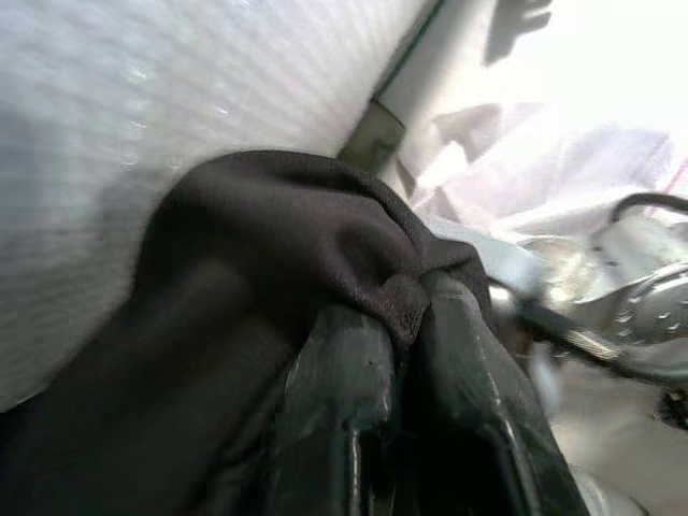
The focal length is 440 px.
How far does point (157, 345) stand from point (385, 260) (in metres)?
0.056

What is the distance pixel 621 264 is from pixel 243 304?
179 mm

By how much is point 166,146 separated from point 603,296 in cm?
18.3

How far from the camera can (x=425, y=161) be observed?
1.488ft

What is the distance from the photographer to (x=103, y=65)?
0.104 metres

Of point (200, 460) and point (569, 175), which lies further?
point (569, 175)

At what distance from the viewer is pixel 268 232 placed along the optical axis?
0.279 ft

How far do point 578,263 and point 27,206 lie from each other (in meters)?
0.205

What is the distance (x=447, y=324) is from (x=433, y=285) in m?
0.013

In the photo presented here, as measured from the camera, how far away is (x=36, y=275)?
0.134 metres

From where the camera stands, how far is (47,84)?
3.79 inches

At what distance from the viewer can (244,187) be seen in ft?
0.304

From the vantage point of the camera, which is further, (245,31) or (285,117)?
(285,117)

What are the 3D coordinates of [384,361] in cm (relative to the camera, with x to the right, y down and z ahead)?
(0.5, 1.5, 6.4)

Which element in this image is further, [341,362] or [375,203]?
[375,203]

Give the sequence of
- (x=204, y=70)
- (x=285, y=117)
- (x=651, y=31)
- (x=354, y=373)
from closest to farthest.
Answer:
(x=354, y=373)
(x=204, y=70)
(x=285, y=117)
(x=651, y=31)

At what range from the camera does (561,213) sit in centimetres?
35.5

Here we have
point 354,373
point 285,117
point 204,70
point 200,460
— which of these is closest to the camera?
point 354,373

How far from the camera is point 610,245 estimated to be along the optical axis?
21.0cm

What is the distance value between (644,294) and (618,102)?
0.215m

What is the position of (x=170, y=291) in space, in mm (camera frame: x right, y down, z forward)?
(-44, 9, 107)

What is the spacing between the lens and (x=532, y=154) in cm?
37.8

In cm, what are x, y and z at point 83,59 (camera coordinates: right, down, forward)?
(-6.0, -4.5, 9.9)
